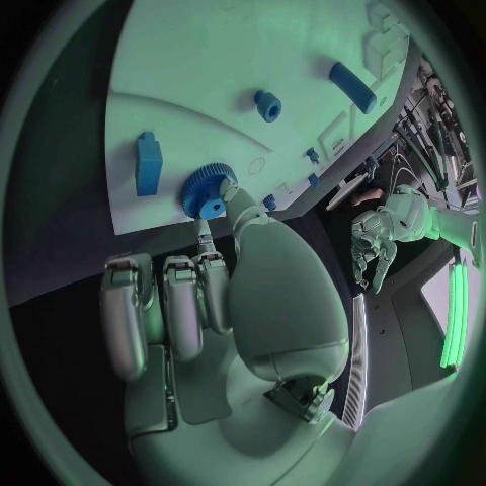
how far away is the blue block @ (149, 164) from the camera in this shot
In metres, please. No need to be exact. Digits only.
0.05

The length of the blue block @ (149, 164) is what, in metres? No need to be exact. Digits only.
0.03

